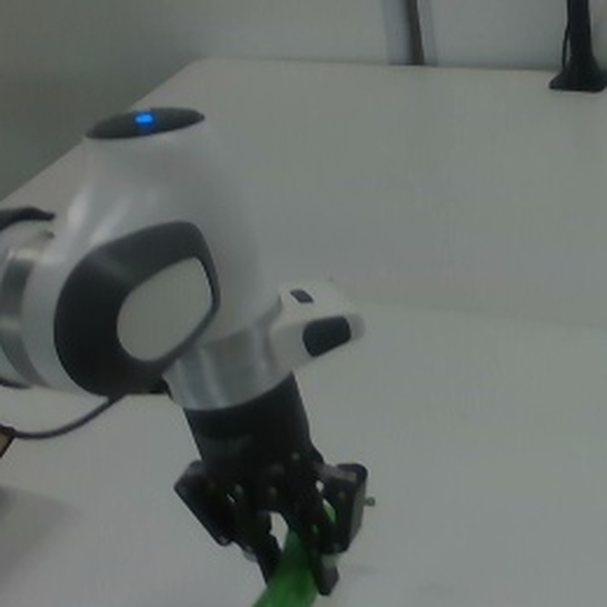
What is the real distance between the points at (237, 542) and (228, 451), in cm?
11.4
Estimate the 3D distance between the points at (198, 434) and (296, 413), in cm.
6.4
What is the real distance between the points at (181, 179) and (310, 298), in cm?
13.4
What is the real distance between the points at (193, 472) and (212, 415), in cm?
9.7
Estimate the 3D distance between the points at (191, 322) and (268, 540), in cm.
24.4
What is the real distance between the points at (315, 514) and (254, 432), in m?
0.10
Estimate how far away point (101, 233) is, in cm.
76.4
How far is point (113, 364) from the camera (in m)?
0.76
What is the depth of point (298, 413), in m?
0.91
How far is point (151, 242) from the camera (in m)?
0.77
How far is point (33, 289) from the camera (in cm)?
75.2
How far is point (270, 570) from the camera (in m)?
0.99
